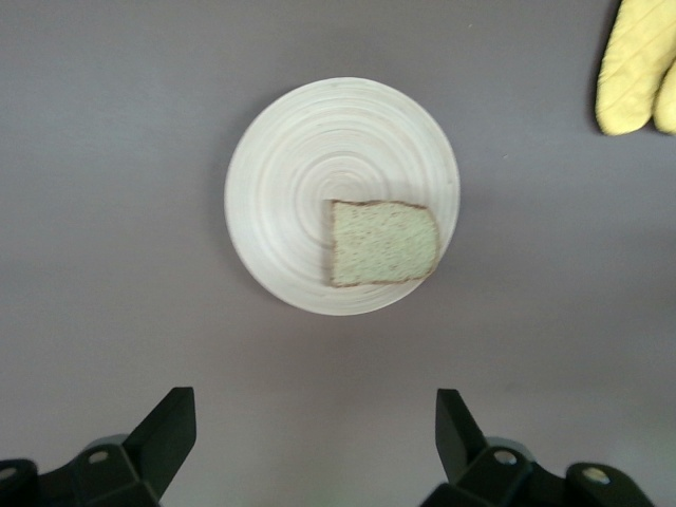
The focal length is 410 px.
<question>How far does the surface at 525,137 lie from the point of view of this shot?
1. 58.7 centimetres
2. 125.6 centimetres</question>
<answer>1.</answer>
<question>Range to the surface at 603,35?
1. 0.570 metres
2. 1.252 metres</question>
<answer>1.</answer>
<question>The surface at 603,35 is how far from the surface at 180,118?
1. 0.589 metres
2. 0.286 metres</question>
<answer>1.</answer>
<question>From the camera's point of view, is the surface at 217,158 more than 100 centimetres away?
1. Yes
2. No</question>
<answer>2.</answer>
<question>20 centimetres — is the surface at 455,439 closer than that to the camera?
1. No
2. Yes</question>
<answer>2.</answer>
